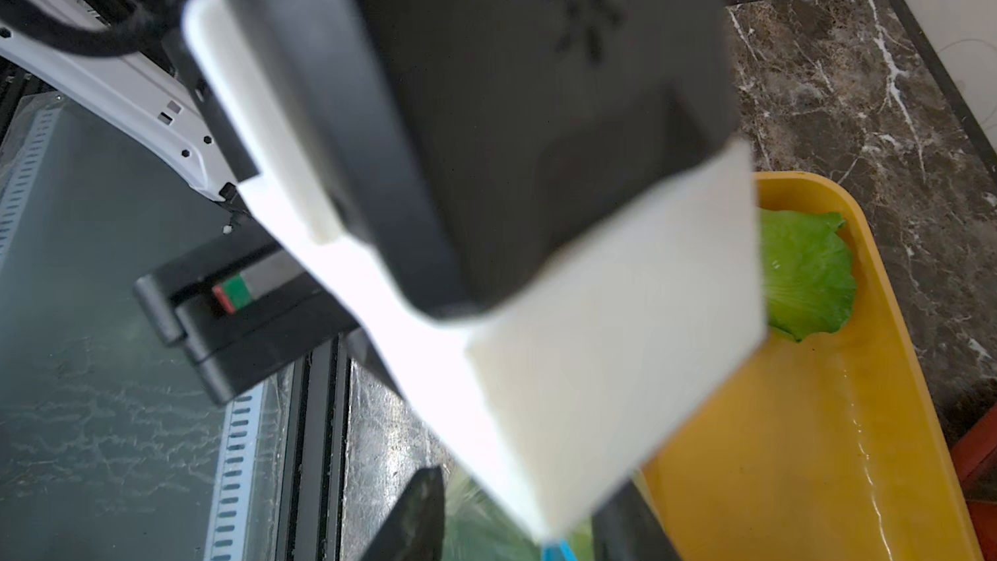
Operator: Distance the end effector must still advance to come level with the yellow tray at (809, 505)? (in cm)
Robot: 18.0cm
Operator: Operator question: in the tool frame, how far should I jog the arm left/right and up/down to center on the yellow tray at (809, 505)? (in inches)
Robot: 9.8in to the right, then 10.8in down
